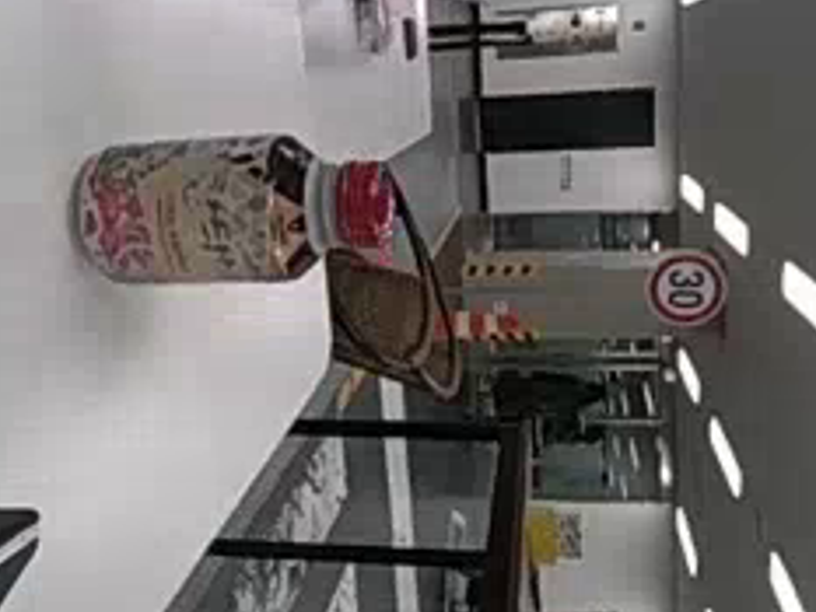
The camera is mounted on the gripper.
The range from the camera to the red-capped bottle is three hundred ten millimetres.
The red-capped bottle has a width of sixty millimetres.
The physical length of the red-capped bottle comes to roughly one hundred thirty-four millimetres.
